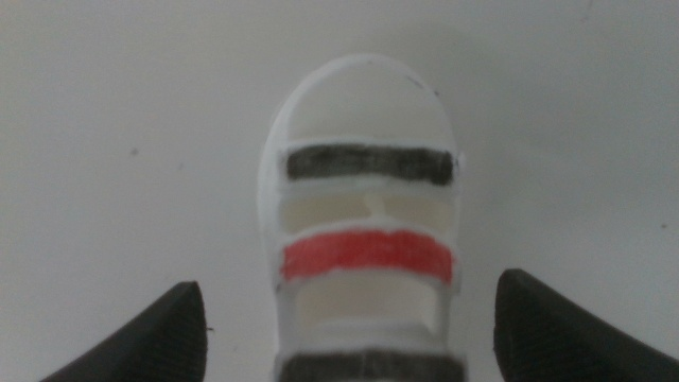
- Camera-wise, pixel (471, 284) or the shoe at pixel (365, 255), which is closer? Tell me briefly.
- The shoe at pixel (365, 255) is closer to the camera.
- Distance of pixel (526, 307) from the lens? Tell me briefly.
- Pixel (526, 307) sits about 10.2 centimetres away.
- What is the true 3D distance from the shoe at pixel (365, 255) to pixel (447, 283)? Tell me briefly.
- Looks like 5.2 centimetres.
- Which object has the greater depth, pixel (593, 347) or pixel (276, 204)? Tell me briefly.
- It would be pixel (276, 204).
- Measure how far pixel (276, 204) and pixel (596, 96) are from each other. Tell me briefly.
- Around 11.3 centimetres.
- In this picture, how far from the camera is pixel (447, 283)? Tell me briefly.
- Somewhere near 14.5 centimetres.
- For the log: distance between pixel (526, 307) and pixel (582, 294)? Tell me briefly.
- Roughly 7.4 centimetres.
- Find the distance between pixel (582, 294) and the camera. Tell me briefly.
- It's about 16.2 centimetres away.
